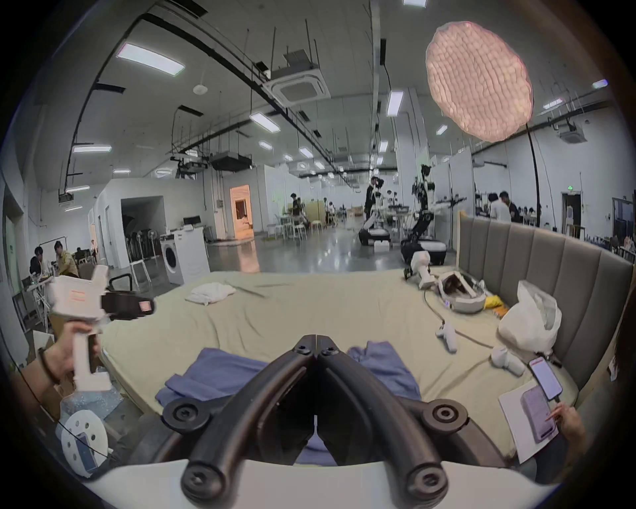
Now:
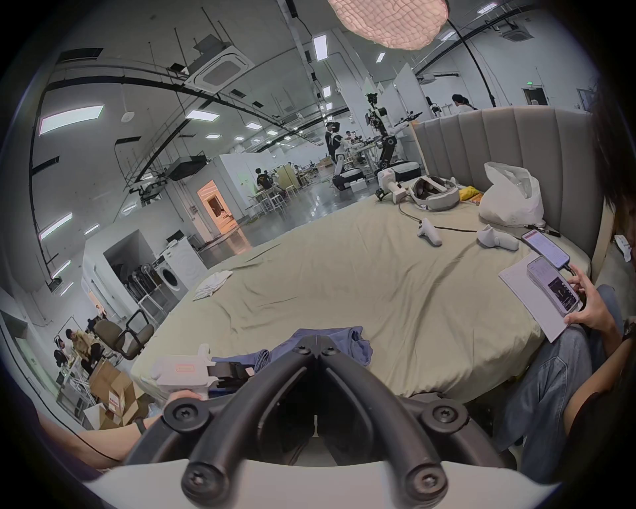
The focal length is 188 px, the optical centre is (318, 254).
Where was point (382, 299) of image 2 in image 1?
hidden
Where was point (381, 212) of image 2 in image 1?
[405, 294]
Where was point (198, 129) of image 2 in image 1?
[256, 133]
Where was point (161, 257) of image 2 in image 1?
[171, 236]
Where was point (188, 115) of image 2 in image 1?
[252, 116]
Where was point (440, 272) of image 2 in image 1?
[448, 382]
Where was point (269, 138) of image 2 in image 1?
[315, 168]
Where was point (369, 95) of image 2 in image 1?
[423, 166]
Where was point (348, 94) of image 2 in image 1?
[402, 156]
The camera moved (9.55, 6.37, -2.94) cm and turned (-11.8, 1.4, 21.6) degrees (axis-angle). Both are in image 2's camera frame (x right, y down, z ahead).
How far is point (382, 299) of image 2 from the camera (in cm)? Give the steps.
Match in image 1: hidden, so can't triangulate
Depth by eye ≈ 43.7 cm
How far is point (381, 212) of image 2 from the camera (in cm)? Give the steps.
Match in image 1: (405, 294)
Lens distortion: too large to triangulate
Depth by eye ≈ 88.5 cm
